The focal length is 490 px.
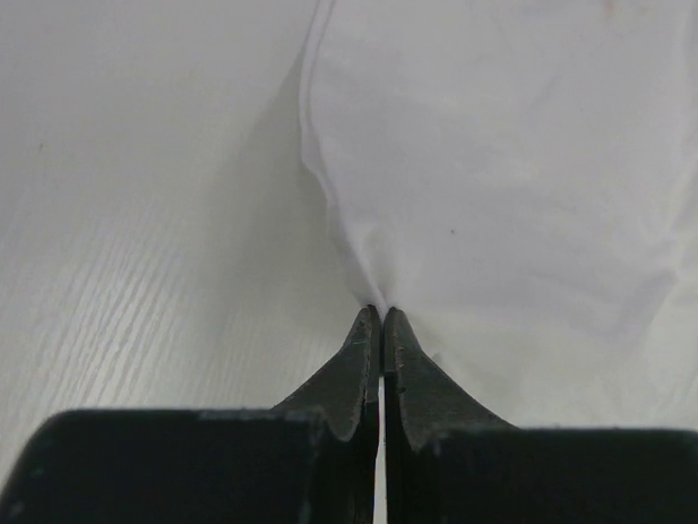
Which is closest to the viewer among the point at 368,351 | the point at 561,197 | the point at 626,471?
the point at 626,471

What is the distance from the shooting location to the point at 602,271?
0.299m

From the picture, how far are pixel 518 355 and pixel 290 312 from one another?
13.5cm

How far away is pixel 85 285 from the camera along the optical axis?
0.222 meters

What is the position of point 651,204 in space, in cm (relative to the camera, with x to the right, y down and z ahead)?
(20.6, -3.9, 31.6)

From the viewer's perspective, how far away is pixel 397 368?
3.77 inches

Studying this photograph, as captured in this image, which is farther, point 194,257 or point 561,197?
point 561,197

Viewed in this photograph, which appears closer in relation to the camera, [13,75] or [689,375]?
[13,75]

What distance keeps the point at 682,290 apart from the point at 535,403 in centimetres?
14.1

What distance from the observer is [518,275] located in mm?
280

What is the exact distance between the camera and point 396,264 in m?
0.260

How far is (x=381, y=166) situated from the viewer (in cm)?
26.2

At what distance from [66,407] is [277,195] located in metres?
0.132

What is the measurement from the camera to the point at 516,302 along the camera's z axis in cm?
27.9

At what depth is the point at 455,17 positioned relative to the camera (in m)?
0.279

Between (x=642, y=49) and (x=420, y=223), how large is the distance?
21.3 centimetres

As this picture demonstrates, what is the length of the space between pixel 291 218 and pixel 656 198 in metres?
0.251

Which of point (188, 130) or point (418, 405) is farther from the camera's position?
point (188, 130)

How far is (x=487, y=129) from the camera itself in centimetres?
28.1

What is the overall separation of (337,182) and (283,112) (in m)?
0.044

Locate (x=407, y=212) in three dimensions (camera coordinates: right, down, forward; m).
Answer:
(0.032, -0.027, 0.265)

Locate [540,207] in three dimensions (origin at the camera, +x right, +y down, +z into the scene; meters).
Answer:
(0.116, -0.033, 0.289)

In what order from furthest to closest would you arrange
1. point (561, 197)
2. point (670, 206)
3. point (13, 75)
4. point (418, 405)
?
point (670, 206) > point (561, 197) > point (13, 75) > point (418, 405)
